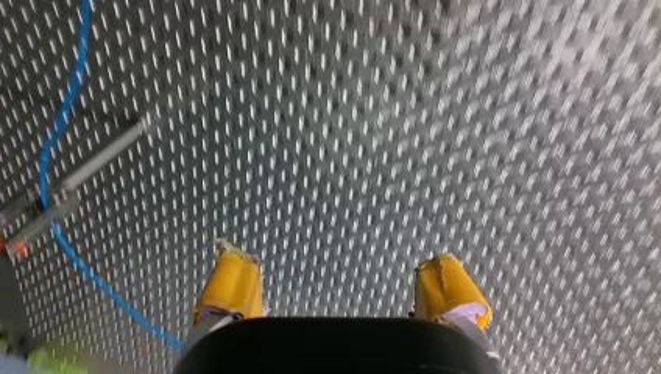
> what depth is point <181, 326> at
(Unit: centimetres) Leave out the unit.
53.6
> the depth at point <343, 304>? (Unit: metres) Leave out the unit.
0.465
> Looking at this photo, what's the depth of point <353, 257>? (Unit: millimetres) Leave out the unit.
432
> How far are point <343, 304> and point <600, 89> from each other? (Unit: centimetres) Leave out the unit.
28.7
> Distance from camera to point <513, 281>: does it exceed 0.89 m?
No.
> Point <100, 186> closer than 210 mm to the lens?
No.
